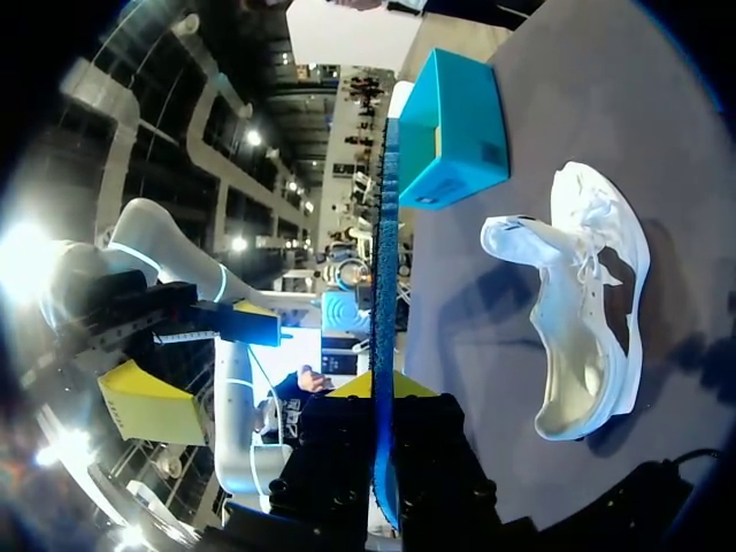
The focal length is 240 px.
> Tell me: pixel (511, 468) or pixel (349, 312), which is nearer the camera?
Pixel (511, 468)
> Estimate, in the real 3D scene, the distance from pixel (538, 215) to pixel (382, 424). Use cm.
36.3 cm
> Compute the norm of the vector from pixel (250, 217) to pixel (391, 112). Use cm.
639.8 cm
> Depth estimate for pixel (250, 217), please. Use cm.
635.5 cm
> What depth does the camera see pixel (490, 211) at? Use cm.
43.7 cm
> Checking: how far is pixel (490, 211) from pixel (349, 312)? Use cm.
299.9 cm
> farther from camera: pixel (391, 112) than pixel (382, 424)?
Yep
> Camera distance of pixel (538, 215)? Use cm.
30.6 cm
